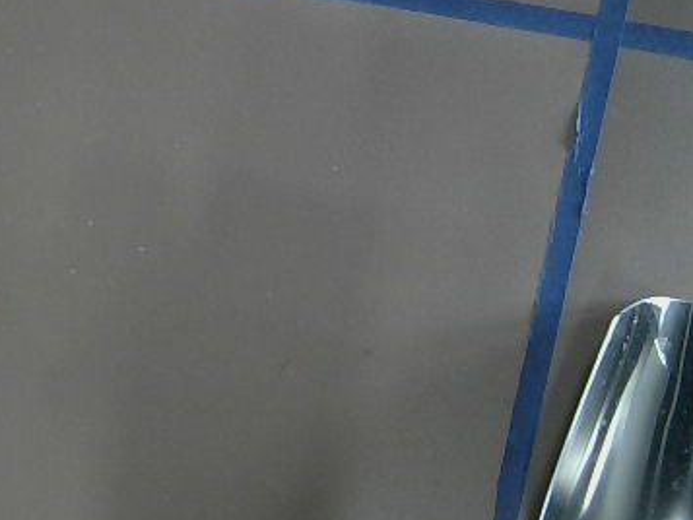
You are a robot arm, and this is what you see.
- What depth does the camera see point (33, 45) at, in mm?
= 354
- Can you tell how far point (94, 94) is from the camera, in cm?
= 35.3
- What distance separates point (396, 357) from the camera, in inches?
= 13.6
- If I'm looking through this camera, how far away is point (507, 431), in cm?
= 34.3
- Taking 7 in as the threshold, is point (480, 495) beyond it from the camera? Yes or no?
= Yes.
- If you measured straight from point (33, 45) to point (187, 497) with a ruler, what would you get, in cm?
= 19.1
